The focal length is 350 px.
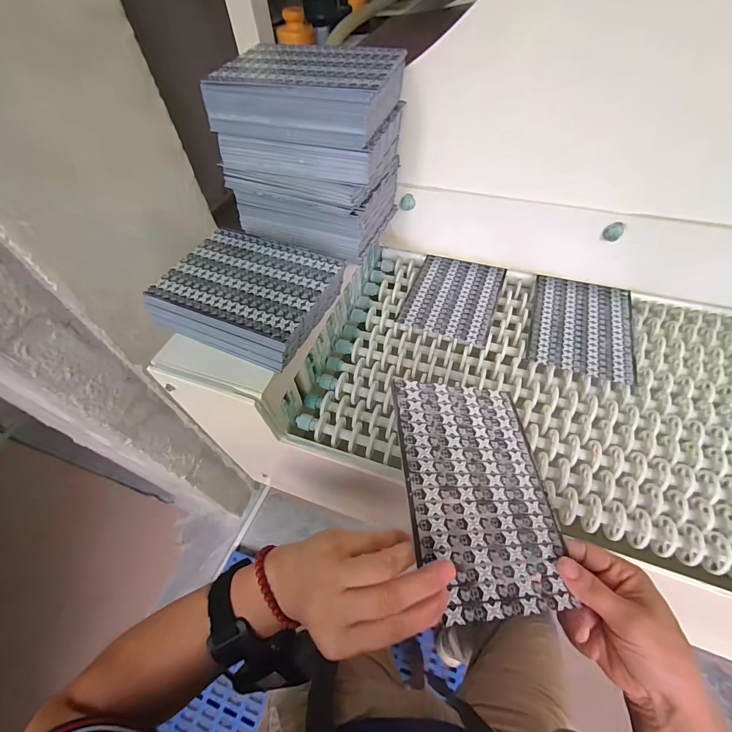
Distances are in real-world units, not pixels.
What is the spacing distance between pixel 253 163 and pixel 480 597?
51.8 centimetres

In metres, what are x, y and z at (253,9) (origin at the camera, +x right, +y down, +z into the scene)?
(-0.159, -0.502, 0.489)

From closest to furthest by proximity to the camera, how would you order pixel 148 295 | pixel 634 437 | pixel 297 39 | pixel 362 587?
1. pixel 362 587
2. pixel 148 295
3. pixel 634 437
4. pixel 297 39

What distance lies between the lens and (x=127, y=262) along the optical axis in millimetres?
605

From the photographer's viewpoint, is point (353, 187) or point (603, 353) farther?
point (603, 353)

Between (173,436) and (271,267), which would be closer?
(271,267)

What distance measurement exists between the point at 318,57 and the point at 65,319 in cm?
52.6

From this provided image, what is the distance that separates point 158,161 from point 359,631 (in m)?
0.75

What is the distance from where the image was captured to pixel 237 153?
0.44 meters

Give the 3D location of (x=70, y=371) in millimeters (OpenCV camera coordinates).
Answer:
(-487, 9, 571)

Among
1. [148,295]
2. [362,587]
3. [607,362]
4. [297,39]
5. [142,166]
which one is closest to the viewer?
[362,587]

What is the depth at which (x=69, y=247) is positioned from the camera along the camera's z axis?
0.51m

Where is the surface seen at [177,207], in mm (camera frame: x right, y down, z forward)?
(-363, -306, 670)

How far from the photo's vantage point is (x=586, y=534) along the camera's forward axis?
386 millimetres

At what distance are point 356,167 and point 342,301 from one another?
197mm

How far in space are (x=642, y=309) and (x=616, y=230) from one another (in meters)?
0.16

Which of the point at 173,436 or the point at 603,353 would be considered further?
the point at 173,436

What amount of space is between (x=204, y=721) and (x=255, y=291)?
4.035ft

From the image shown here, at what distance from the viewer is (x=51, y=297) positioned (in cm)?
51.9

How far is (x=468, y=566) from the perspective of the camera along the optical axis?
0.26 metres

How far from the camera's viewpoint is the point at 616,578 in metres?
0.28

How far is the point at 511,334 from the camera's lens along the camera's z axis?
1.794 feet

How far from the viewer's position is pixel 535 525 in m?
0.30
